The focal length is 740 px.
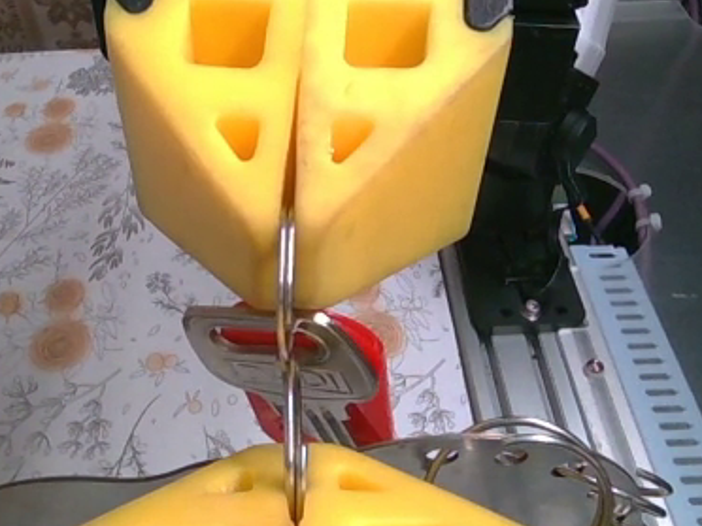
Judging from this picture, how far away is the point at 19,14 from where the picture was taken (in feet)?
2.364

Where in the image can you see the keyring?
(285, 278)

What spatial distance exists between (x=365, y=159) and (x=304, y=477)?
0.116 feet

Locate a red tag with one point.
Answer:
[367,411]

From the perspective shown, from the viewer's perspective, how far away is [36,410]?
43.6 centimetres

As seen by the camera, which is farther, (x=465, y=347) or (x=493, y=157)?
(x=465, y=347)

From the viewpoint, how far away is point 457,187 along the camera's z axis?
0.098 metres

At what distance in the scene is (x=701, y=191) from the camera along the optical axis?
0.578 metres

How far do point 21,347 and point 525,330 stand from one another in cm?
32.5

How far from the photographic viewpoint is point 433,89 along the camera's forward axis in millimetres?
84

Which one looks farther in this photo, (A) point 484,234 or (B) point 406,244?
(A) point 484,234

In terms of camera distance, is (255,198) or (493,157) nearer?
(255,198)

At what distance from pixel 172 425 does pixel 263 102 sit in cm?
38.3

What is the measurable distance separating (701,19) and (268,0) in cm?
75.8

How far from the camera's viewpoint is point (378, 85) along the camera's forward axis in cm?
8.3

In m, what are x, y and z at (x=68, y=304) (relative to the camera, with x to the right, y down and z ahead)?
(-0.193, 0.028, 0.489)

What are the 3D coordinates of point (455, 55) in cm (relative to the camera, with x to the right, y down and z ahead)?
(1.2, -2.4, 8.6)

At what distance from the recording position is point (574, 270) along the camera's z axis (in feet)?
1.721

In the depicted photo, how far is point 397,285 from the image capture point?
50.9 centimetres
